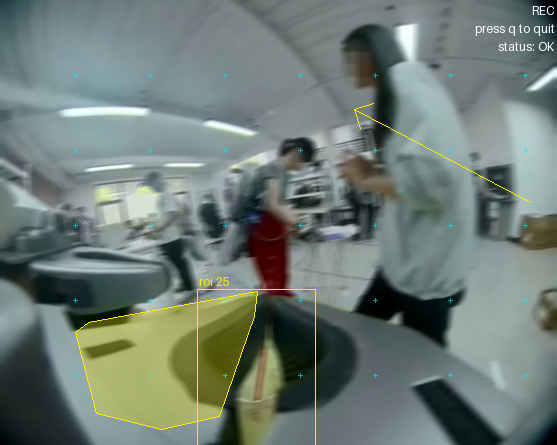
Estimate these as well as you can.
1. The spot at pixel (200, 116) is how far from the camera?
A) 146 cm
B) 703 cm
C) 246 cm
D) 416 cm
C
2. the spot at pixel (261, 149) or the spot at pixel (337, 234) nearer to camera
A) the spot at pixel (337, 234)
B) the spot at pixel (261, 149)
A
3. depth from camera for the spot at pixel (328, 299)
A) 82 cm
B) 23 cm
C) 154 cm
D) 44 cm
C
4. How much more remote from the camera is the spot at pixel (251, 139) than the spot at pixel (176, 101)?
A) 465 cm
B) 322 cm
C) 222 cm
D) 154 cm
C
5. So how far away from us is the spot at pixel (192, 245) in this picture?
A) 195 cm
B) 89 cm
A
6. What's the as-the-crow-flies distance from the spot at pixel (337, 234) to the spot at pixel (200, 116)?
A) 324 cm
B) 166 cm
A
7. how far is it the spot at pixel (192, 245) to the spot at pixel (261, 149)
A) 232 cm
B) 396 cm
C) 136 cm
B
